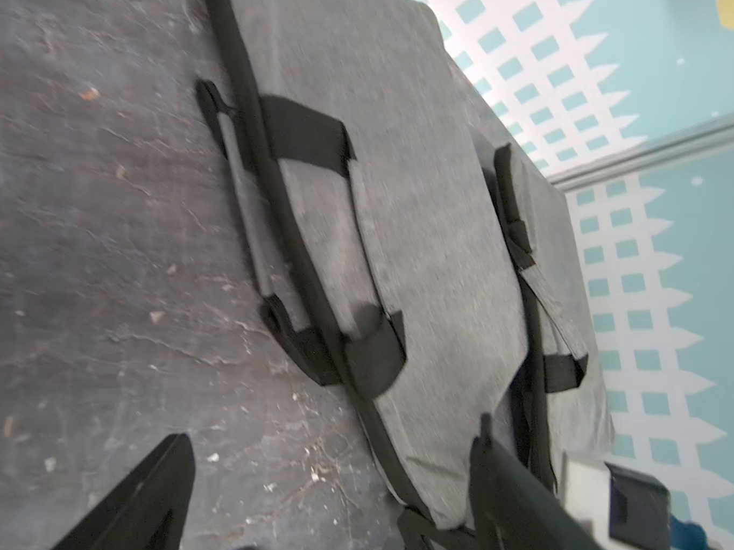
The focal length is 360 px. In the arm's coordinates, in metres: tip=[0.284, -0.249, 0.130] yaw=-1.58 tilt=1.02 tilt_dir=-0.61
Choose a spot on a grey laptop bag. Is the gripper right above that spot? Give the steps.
Grey laptop bag: at (394, 190)
Spot straight below the gripper: (163, 419)
Gap right in the picture ≈ 0.143 m
Gap up in the picture ≈ 0.149 m
Picture right, in the arm's axes = (cos(yaw), sin(yaw)) = (cos(-1.58), sin(-1.58)) = (-0.009, -1.000)
Picture up, in the arm's axes = (-sin(yaw), cos(yaw)) = (1.000, -0.009)
Move = gap right · picture right + gap up · picture up = 0.143 · (-0.009, -1.000) + 0.149 · (1.000, -0.009) = (0.148, -0.144) m
Target = tip + move = (0.284, -0.249) + (0.148, -0.144) = (0.432, -0.393) m
Distance to move = √(0.148² + (-0.144)²) = 0.206 m
Lined up (within 0.02 m)? 0.206 ≥ 0.02, so no
